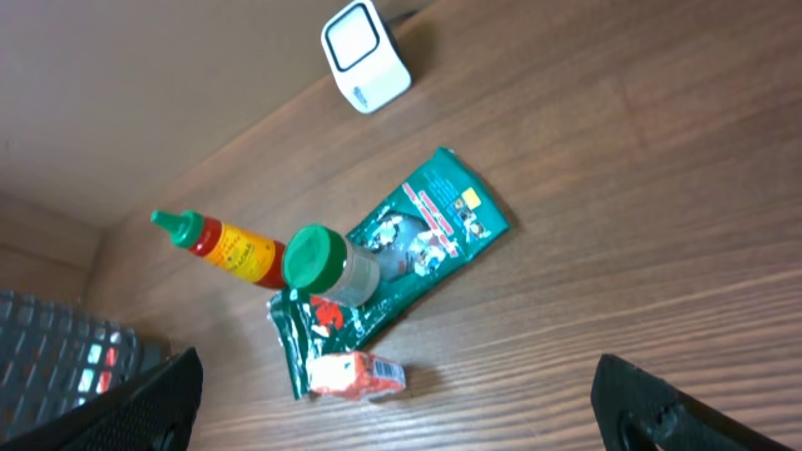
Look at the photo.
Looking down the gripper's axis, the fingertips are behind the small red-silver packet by 0.18 m.
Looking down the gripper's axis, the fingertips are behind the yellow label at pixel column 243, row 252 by 0.33 m.
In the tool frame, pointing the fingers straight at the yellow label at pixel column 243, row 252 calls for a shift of 0.18 m left and 0.15 m down.
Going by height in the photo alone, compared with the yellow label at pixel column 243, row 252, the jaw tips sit lower.
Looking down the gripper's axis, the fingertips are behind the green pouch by 0.30 m.
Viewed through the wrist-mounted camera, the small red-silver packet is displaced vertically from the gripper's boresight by 0.18 m down.
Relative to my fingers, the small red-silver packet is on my left.
